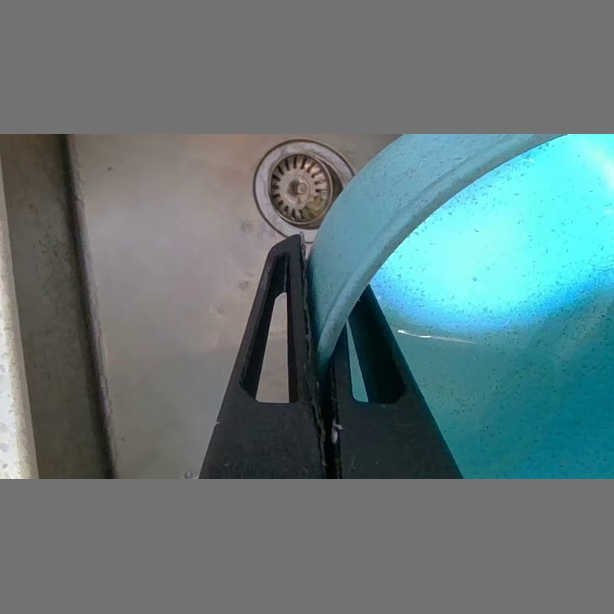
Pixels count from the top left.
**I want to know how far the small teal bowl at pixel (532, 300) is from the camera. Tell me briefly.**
Around 0.158 m.

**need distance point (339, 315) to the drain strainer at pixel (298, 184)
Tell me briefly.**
They're about 0.422 m apart.

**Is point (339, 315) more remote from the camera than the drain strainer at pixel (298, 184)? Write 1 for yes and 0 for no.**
0

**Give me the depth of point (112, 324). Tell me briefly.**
0.429 m or so.

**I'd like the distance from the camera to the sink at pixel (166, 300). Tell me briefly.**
Depth: 0.450 m.

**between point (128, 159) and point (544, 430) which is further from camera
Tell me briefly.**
Point (128, 159) is more distant.

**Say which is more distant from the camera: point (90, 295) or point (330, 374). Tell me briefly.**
I think point (90, 295).

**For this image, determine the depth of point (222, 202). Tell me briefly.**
Close to 0.472 m.

